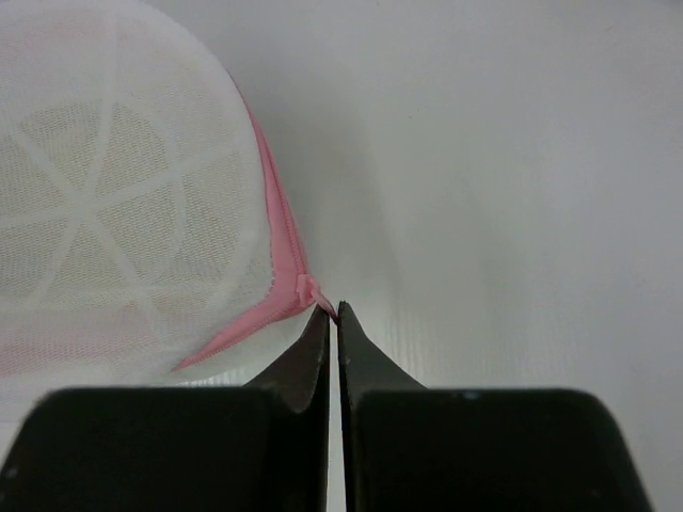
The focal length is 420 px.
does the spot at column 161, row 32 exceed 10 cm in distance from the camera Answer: yes
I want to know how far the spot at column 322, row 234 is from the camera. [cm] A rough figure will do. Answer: 27 cm
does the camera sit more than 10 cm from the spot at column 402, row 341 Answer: yes
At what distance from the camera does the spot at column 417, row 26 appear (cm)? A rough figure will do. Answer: 29 cm
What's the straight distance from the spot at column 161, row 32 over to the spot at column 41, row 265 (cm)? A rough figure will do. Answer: 12 cm
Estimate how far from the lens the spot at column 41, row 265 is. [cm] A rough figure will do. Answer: 20 cm
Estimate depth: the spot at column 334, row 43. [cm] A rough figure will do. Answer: 29 cm
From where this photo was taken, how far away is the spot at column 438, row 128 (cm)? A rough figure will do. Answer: 28 cm
